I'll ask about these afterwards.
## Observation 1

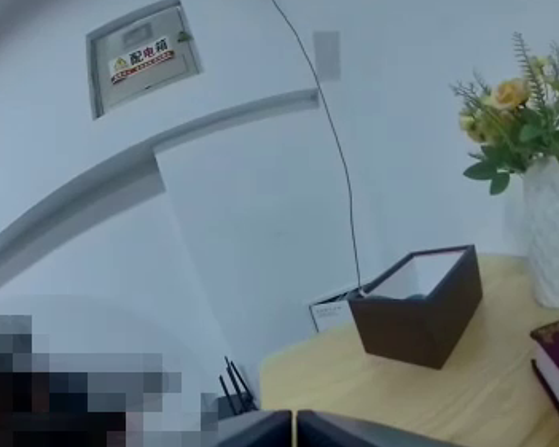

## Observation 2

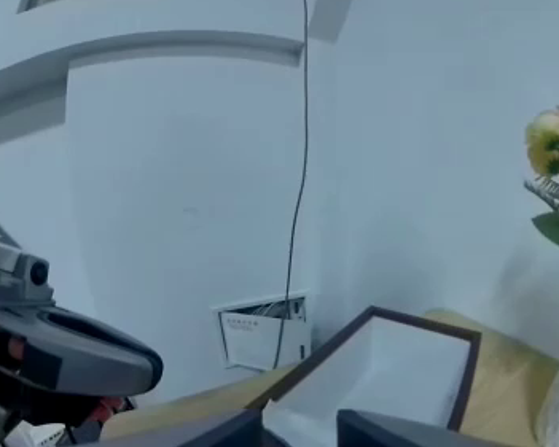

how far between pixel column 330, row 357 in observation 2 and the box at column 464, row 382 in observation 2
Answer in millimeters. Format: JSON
{"estimate_mm": 114}

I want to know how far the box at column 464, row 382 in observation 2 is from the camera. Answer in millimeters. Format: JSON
{"estimate_mm": 118}

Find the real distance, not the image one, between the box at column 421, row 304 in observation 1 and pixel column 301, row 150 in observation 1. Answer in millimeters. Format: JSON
{"estimate_mm": 811}

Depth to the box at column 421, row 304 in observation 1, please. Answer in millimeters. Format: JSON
{"estimate_mm": 227}

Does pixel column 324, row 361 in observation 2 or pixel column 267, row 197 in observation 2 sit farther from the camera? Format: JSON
{"estimate": "pixel column 267, row 197 in observation 2"}

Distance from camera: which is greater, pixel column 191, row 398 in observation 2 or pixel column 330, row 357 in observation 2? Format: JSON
{"estimate": "pixel column 191, row 398 in observation 2"}

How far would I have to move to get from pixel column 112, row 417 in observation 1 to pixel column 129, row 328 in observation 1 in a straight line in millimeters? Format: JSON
{"estimate_mm": 933}

